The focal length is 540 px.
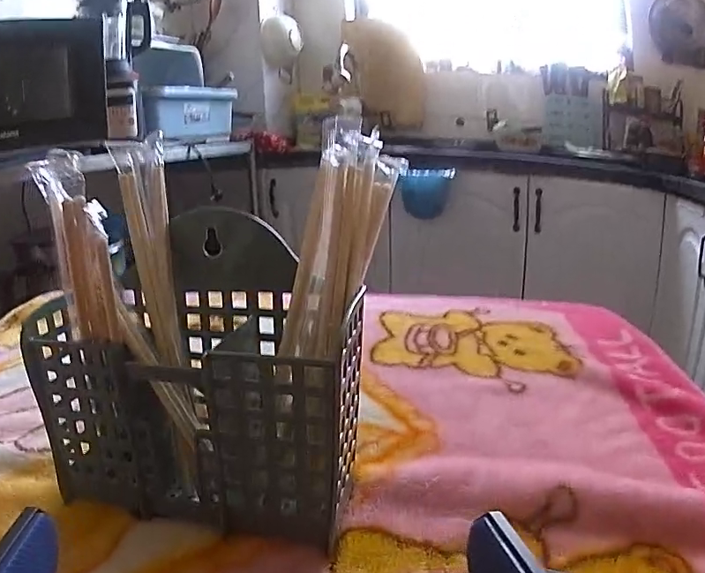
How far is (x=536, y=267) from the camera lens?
1.518m

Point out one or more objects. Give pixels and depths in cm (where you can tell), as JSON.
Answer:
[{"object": "dark green mesh utensil caddy", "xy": [215, 427]}, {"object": "pink cartoon blanket", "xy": [533, 463], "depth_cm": 32.3}]

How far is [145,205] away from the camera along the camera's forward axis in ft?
0.925

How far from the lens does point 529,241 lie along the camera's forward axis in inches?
59.34

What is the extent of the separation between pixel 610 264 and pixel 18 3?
180.0 cm

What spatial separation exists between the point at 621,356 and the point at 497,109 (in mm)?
1659

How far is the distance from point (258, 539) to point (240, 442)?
0.059m

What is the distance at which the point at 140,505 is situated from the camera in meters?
0.266

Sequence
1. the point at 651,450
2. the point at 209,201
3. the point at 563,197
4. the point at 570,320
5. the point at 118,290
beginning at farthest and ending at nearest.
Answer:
1. the point at 209,201
2. the point at 563,197
3. the point at 570,320
4. the point at 651,450
5. the point at 118,290

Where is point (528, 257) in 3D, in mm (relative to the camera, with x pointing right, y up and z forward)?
(511, 95, 1520)

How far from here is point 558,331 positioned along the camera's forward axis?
0.579m

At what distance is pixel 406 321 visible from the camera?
601 millimetres

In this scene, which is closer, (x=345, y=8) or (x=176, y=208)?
(x=176, y=208)

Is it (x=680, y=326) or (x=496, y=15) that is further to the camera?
(x=496, y=15)

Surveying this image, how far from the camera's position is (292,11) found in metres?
2.072

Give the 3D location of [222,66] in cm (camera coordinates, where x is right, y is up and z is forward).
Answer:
(-46.0, 85.6, 192.0)

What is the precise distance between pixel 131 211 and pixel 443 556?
9.75 inches

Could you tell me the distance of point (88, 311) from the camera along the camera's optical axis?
23.8 centimetres
